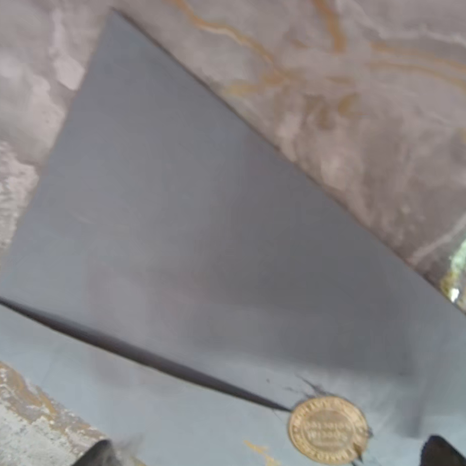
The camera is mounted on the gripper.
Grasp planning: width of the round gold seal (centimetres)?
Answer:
around 2.6 cm
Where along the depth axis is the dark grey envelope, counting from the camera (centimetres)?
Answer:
around 9.8 cm
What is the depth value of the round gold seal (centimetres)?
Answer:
around 11.1 cm
